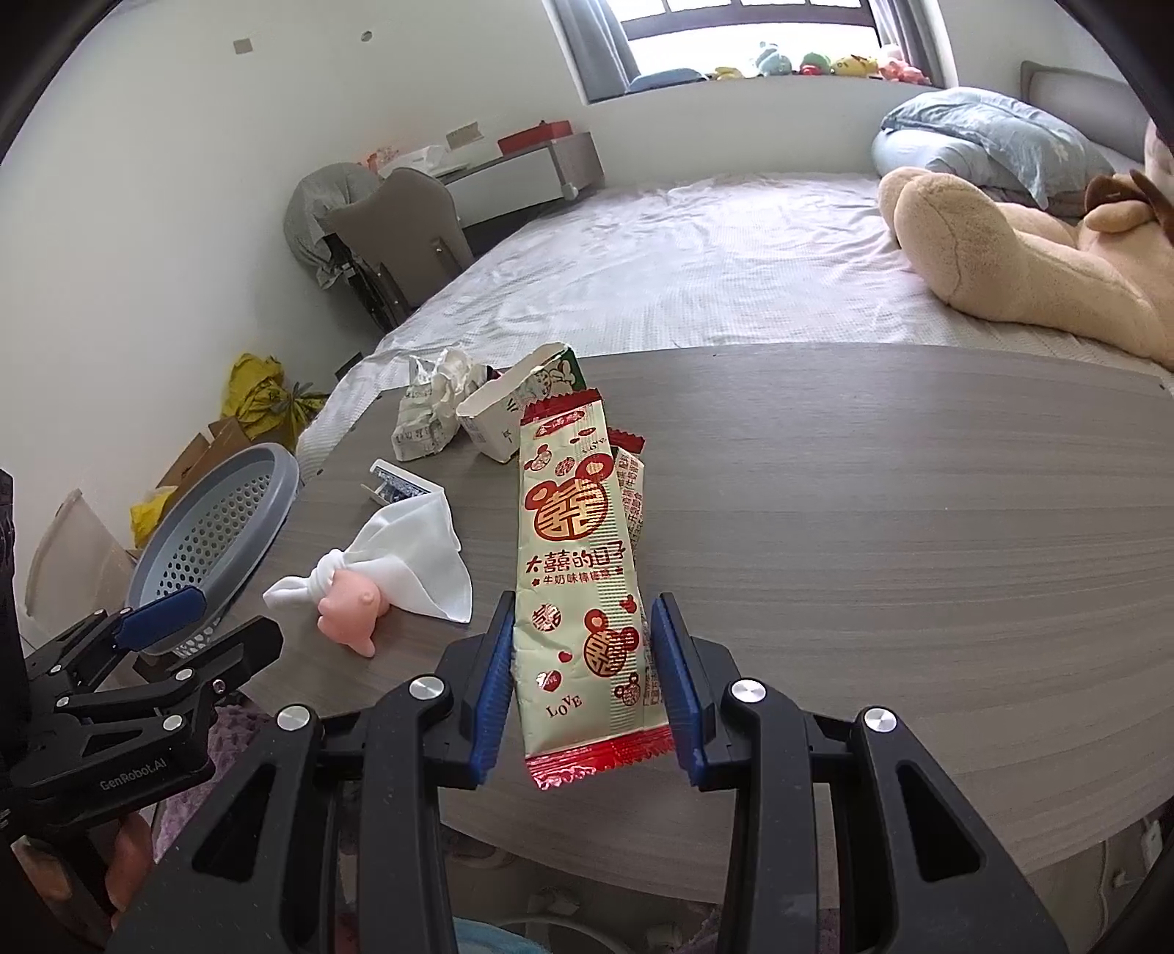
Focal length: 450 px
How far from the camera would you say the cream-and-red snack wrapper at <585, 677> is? Approximately 97 millimetres.
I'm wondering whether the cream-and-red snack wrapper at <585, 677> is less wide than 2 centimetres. no
